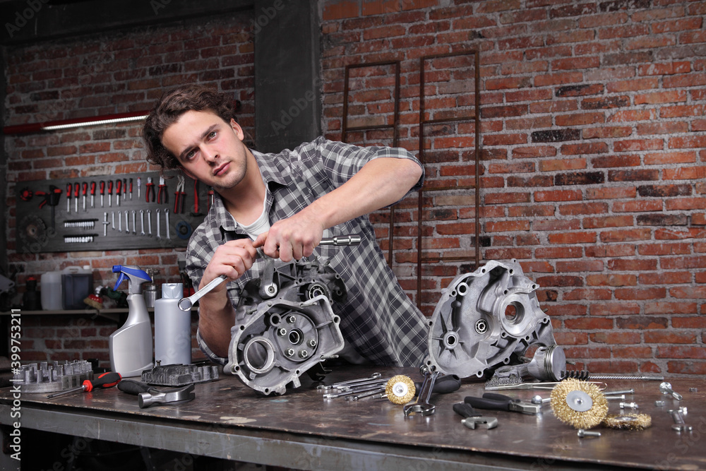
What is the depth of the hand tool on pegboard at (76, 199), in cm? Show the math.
Opposite edges: (77, 182), (76, 212)
Real size across the view ≈ 24.6 cm
Size in the image = √((77 - 76)² + (212 - 182)²) = 30 px
Focal length ≈ 560 px
Distance = focal length · real size / size in the image = 560 · 24.6 / 30 = 459.2 cm
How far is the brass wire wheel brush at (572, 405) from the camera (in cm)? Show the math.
Opposite edges: (550, 403), (607, 403)
Real size across the view ≈ 10.0 cm
Size in the image = 607 - 550 = 57 px
Distance = focal length · real size / size in the image = 560 · 10.0 / 57 = 98.2 cm
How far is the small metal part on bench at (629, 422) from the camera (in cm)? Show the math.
Opposite edges: (603, 421), (651, 422)
Real size across the view ≈ 8.4 cm
Size in the image = √((651 - 603)² + (422 - 421)²) = 48 px
Distance = focal length · real size / size in the image = 560 · 8.4 / 48 = 98.0 cm
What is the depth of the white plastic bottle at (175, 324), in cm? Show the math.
Opposite edges: (171, 283), (172, 364)
Real size across the view ≈ 28.6 cm
Size in the image = √((172 - 171)² + (364 - 283)²) = 81 px
Distance = focal length · real size / size in the image = 560 · 28.6 / 81 = 197.7 cm
